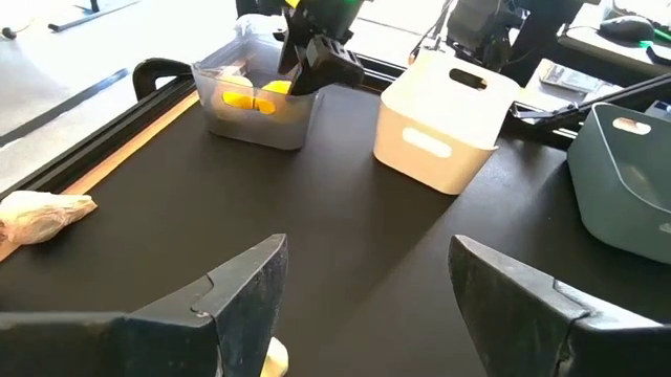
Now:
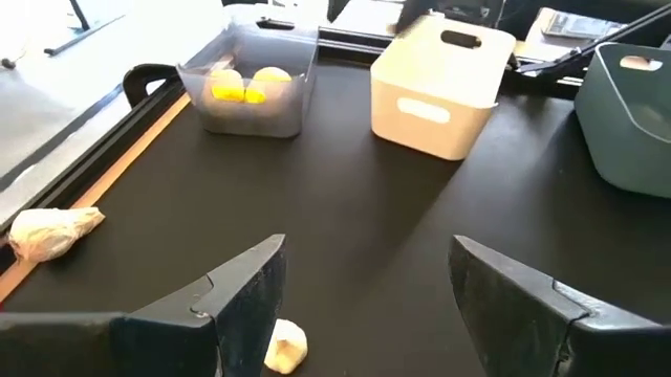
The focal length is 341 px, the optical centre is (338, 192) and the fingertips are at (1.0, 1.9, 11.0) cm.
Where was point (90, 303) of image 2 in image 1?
[71, 293]
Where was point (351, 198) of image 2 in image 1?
[347, 218]
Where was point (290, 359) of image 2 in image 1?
[271, 374]
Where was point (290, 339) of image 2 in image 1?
[273, 355]
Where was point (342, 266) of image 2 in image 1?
[333, 283]
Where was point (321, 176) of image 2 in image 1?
[319, 192]
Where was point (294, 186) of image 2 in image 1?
[291, 199]
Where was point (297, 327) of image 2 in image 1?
[280, 344]
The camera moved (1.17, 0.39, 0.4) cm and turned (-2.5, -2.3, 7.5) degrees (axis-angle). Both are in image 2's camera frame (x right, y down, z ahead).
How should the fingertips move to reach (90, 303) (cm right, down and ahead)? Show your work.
In image 1: (71, 293)
Lens distortion: small
Corrected for the turn = (71, 293) rotated by (2.5, 2.3, -7.5) degrees = (109, 306)
Disparity in x = 109 - 90 = 19 px
Pixels from centre = 109 - 338 = -229 px
Depth = (focal length × move right - pixels from centre × move ahead) / disparity = (341 × 1.17 - (-229) × 0.4) / 19 = (398.97 - (-91.6)) / 19 = 490.57 / 19 = 25.8 cm
Right of the camera ≈ -19.0 cm
Down from the camera ≈ 8.5 cm
Offset = (right, down, depth) - fingertips = (-19.0, 8.5, 25.8) - (1.0, 1.9, 11.0) = (-20.0, 6.6, 14.8) cm
Between the fingers? no
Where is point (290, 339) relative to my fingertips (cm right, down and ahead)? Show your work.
In image 1: (273, 355)
Lens distortion: small
Corrected for the turn = (273, 355) rotated by (2.5, 2.3, -7.5) degrees = (308, 342)
Disparity in x = 308 - 290 = 18 px
Pixels from centre = 308 - 338 = -30 px
Depth = (focal length × move right - pixels from centre × move ahead) / disparity = (341 × 1.17 - (-30) × 0.4) / 18 = (398.97 - (-12)) / 18 = 410.97 / 18 = 22.8 cm
Right of the camera = (x - centre x) × depth / focal length = (290 - 338) × 22.8 / 341 = -3.2 cm
Down from the camera = (y - centre y) × depth / focal length = (339 - 192) × 22.8 / 341 = 9.8 cm
Offset = (right, down, depth) - fingertips = (-3.2, 9.8, 22.8) - (1.0, 1.9, 11.0) = (-4.2, 7.9, 11.8) cm
Between the fingers? no
